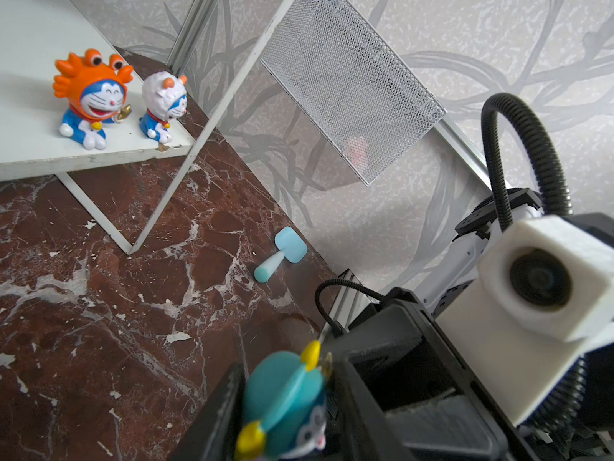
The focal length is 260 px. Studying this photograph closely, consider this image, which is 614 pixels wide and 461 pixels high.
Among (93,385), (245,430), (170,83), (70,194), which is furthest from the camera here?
(70,194)

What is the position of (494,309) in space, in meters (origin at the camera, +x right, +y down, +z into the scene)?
(0.082, 0.032, 0.119)

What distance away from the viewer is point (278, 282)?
465 millimetres

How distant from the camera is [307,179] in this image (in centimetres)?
69.0

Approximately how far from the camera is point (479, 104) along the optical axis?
539 millimetres

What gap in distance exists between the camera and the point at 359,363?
5.20 inches

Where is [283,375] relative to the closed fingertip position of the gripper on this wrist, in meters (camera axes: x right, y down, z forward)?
(0.000, -0.009, -0.016)

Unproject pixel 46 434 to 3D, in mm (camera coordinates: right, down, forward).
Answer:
(-190, 139, 176)

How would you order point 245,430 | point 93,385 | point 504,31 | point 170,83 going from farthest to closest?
point 504,31 > point 93,385 > point 170,83 > point 245,430

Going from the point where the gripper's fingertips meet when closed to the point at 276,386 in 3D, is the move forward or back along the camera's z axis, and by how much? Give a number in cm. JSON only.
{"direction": "back", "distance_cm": 1.8}

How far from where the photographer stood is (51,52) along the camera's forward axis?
6.64 inches

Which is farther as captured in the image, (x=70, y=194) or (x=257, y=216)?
(x=257, y=216)

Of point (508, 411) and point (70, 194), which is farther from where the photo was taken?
point (70, 194)

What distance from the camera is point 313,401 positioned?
77 mm

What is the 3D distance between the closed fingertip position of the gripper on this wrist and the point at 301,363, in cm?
2.0

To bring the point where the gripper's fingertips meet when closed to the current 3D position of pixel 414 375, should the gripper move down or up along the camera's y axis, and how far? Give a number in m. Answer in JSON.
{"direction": "down", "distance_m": 0.020}

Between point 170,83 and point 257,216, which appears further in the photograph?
point 257,216

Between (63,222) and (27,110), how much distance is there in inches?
7.10

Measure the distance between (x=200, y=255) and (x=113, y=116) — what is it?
0.247 m

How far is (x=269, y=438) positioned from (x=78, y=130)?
17.7 centimetres

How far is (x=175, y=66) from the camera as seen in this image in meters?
0.701

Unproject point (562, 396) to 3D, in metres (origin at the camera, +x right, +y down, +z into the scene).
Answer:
(0.103, 0.063, 0.113)

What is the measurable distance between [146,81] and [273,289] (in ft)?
1.119

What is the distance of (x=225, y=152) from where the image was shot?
0.611m

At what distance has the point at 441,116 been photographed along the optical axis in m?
0.504

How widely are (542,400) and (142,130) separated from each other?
27.3cm

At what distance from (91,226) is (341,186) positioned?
0.519 meters
